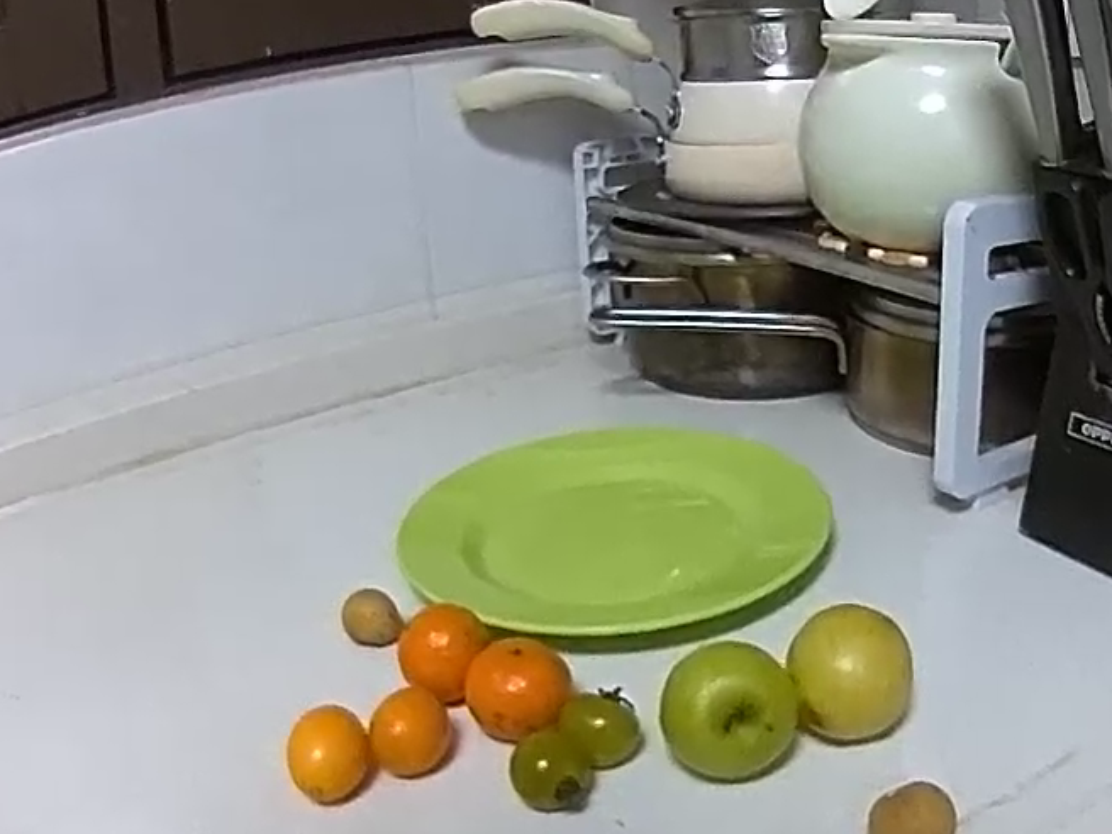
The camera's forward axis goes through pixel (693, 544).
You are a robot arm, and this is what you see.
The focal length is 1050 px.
Q: Using the camera axes x forward, y left, z up, what are the x, y, z coordinates of the green apple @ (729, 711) in cm?
A: 36.2, -0.5, -4.8
